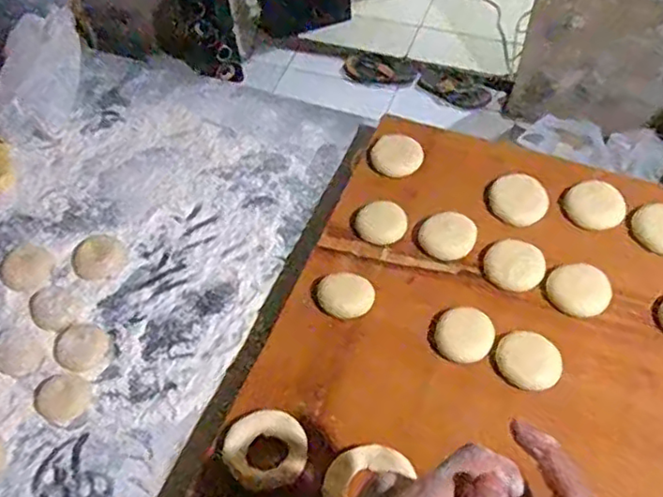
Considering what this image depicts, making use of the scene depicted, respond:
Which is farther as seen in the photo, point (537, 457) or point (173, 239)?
point (173, 239)

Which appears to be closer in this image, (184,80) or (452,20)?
(184,80)

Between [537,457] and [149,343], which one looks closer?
[537,457]

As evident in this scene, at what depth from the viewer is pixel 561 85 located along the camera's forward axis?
5.950ft

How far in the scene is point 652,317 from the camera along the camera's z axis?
1.804 ft

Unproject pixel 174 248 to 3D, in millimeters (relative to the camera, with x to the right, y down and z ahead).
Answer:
(-168, 1, 662)

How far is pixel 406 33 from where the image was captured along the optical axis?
7.419 feet

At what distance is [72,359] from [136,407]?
0.080m

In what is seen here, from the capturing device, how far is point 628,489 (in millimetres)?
464

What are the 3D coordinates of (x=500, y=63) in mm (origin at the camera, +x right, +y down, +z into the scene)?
(561, -617, 2086)

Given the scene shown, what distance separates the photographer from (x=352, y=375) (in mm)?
539

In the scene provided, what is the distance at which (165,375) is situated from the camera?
1.914 ft

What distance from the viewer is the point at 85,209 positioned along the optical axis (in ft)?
2.256

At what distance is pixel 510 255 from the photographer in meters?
0.586

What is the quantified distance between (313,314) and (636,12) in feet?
4.959

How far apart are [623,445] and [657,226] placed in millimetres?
221

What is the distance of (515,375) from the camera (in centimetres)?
52.1

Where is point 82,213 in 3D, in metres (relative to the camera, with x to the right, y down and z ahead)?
(-0.278, -0.039, 0.685)

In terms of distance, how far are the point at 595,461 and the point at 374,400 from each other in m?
0.174

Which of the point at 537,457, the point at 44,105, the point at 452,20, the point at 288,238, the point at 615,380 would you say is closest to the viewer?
the point at 537,457

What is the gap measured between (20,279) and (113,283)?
9.9 cm

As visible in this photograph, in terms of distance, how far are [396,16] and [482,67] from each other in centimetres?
43.1

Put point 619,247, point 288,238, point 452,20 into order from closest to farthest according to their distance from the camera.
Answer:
1. point 619,247
2. point 288,238
3. point 452,20
